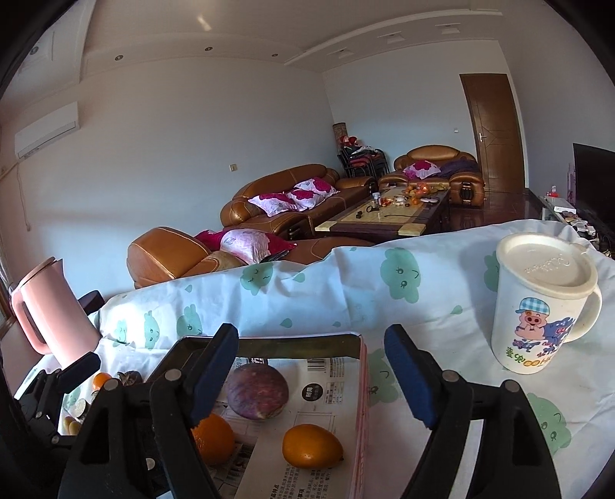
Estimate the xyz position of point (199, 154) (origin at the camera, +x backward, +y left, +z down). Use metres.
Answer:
(-2.283, 1.269, -1.267)

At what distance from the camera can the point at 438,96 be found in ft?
9.070

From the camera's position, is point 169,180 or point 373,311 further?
point 169,180

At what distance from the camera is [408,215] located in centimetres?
149.1

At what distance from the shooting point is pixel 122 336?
1.037 feet

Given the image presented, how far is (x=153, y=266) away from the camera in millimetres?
1111

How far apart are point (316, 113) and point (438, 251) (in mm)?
4425

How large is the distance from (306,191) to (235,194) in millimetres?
879

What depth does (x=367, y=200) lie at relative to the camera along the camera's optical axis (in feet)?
6.904

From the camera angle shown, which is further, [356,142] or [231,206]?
[356,142]

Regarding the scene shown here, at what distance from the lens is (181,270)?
1071 mm

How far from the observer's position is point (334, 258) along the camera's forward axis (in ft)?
0.909

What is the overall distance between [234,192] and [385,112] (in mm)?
3024

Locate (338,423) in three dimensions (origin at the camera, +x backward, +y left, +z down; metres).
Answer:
(-0.152, -0.021, 0.123)

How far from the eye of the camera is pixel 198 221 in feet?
7.869

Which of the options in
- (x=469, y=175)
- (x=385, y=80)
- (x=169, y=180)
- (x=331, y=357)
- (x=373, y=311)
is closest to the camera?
(x=331, y=357)

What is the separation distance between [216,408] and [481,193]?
131.87 inches

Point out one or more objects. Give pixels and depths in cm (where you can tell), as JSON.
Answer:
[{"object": "small orange", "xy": [311, 446], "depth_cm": 11.5}, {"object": "purple fruit", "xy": [256, 392], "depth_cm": 15.7}, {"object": "lidded cartoon mug", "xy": [542, 303]}, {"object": "tray", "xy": [361, 384], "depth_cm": 13.5}]
